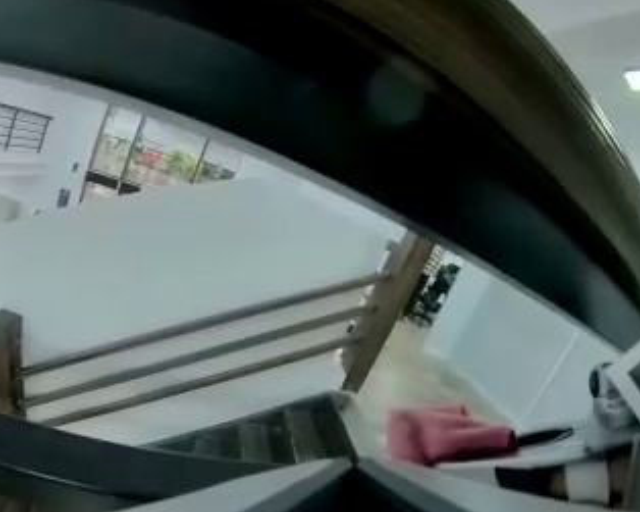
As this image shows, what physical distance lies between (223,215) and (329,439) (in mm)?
1239

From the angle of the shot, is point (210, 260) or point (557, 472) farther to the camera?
point (210, 260)

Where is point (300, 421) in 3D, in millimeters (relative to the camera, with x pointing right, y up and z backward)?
(-119, -878, -1493)

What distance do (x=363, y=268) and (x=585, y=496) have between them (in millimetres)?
1559

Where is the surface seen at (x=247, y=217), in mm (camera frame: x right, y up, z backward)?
(-340, 186, -1462)

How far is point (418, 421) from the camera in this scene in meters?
0.175

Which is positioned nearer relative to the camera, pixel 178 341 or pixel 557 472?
pixel 557 472

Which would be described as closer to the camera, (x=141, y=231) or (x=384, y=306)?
(x=141, y=231)

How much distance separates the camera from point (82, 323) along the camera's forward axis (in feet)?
4.409

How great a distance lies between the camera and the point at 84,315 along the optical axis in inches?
52.83

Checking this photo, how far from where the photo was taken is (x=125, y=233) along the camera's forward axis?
52.85 inches

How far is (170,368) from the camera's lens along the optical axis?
1.461 m

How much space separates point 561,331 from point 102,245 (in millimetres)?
3340

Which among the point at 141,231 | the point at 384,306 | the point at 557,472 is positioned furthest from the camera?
the point at 384,306

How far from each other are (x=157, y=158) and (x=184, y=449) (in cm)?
675.7

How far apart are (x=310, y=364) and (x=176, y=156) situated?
6592 mm

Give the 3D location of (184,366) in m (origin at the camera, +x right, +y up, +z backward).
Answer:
(-0.718, -0.551, -1.480)

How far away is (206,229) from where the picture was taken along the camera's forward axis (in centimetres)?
142.8

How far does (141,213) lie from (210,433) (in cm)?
119.9

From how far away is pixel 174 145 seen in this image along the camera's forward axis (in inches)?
261.22

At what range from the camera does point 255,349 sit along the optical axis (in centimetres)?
158.1

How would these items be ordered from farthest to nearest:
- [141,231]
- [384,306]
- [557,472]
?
[384,306], [141,231], [557,472]

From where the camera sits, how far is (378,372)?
2.164 metres
